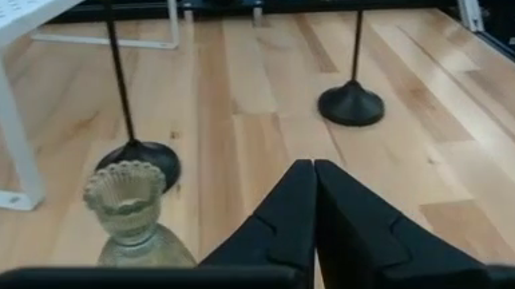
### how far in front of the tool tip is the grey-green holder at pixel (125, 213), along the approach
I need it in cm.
Around 7.9 cm.

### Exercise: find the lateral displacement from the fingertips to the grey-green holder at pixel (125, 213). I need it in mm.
Left 82 mm.

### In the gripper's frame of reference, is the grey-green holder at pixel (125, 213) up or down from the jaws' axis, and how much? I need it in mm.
Down 62 mm.

